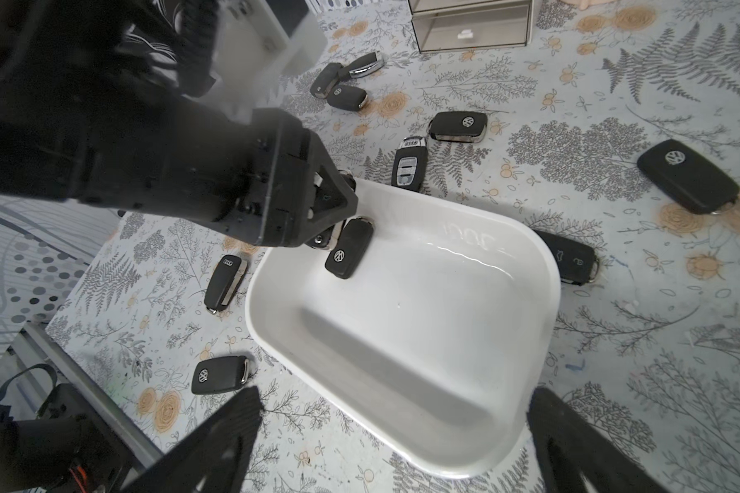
Operator: Moving the black car key @ <697, 184> which way, left or right, would make it less off-centre in the picture?
Robot: left
Operator: If a vertical crop line were drawn between the black car key @ <697, 184> and the black fob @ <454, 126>, which side, right or left, should you keep to retain the black fob?
Robot: left
Operator: If the gripper and the black fob were listed in the camera's left-to-right order, would the black fob come last?
Robot: yes
Operator: If both were identical tools, which would look larger to this wrist camera, the black car key @ <697, 184> or the black fob?
Robot: the black car key
Operator: In a nearest-first ordering of the black car key @ <697, 184> and the black fob by distance from the camera, would placing the black fob first be wrong or correct?
Robot: wrong
